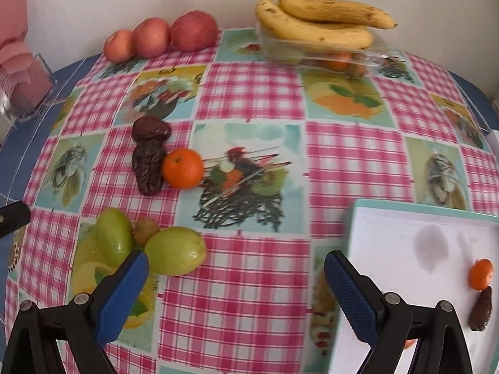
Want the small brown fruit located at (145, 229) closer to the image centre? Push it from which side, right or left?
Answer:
left
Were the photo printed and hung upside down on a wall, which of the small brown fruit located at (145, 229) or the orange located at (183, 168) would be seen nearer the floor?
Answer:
the orange
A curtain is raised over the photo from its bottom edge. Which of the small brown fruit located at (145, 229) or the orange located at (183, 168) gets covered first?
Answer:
the small brown fruit
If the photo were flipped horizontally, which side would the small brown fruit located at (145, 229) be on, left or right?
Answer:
right
